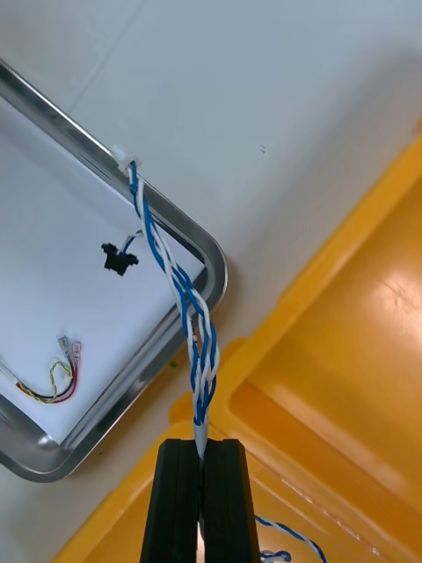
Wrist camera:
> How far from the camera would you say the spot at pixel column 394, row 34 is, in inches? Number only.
9.9
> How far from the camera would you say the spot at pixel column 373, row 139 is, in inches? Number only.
10.4
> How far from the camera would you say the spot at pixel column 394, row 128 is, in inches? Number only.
10.3
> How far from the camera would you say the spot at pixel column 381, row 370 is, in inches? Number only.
11.3
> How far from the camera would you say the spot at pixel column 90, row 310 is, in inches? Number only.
11.6
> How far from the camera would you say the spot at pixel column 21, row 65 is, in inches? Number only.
10.6
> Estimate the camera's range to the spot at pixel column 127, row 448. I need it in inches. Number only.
12.4
